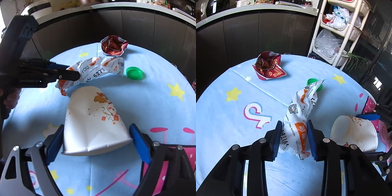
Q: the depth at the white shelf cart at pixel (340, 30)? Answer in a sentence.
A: Looking through the camera, the white shelf cart at pixel (340, 30) is about 48.9 cm away.
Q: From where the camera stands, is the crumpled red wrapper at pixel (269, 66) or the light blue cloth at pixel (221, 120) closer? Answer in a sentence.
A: Weighing the crumpled red wrapper at pixel (269, 66) against the light blue cloth at pixel (221, 120) for camera distance, the nearer is the light blue cloth.
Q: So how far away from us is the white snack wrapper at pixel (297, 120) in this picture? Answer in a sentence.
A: In this image, the depth of the white snack wrapper at pixel (297, 120) is roughly 10.9 cm.
